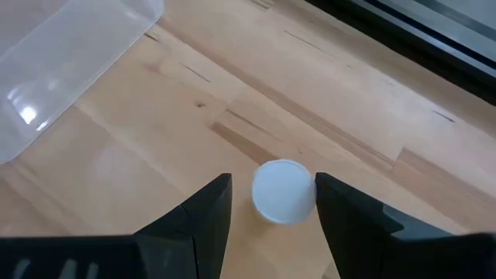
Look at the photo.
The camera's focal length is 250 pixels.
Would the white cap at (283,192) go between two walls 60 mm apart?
Yes
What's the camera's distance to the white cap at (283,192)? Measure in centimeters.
9.8 cm
